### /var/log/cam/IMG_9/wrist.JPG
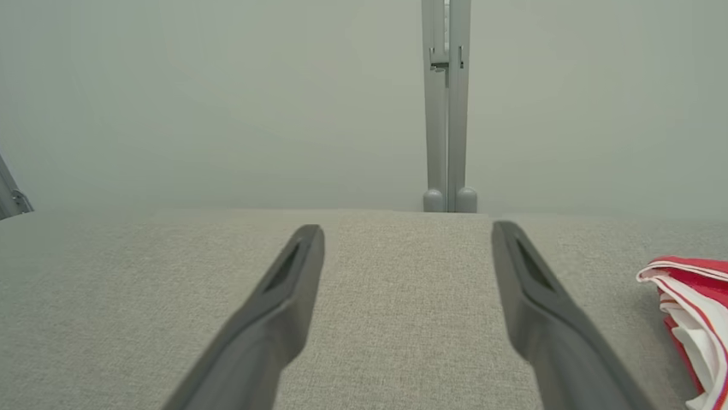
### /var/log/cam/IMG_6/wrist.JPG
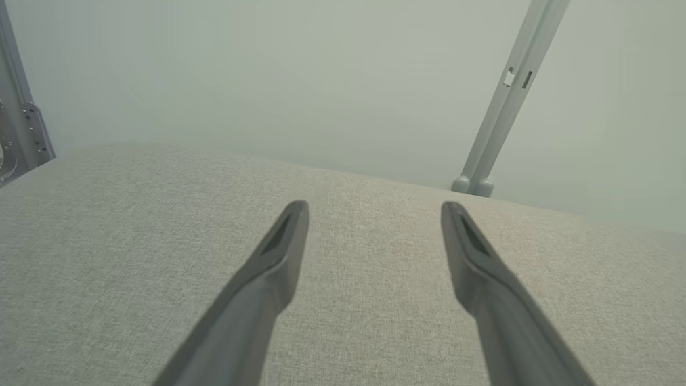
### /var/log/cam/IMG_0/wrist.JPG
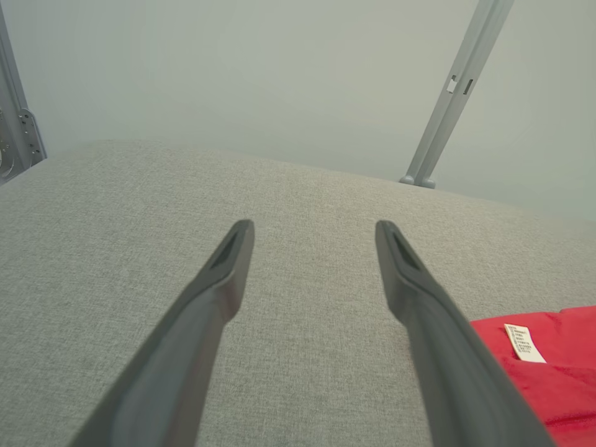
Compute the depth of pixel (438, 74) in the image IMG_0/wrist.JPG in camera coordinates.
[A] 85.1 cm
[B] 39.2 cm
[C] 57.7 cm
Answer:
[C] 57.7 cm
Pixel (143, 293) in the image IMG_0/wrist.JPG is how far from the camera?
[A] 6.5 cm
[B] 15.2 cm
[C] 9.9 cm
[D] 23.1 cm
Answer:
[D] 23.1 cm
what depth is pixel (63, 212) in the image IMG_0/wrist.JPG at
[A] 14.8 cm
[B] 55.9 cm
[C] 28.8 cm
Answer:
[C] 28.8 cm
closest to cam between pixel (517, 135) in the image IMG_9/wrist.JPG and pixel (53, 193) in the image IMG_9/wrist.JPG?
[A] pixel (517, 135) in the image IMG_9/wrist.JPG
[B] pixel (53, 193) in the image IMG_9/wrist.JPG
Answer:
[A] pixel (517, 135) in the image IMG_9/wrist.JPG
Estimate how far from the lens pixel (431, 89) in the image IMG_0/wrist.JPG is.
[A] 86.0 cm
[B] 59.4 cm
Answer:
[B] 59.4 cm
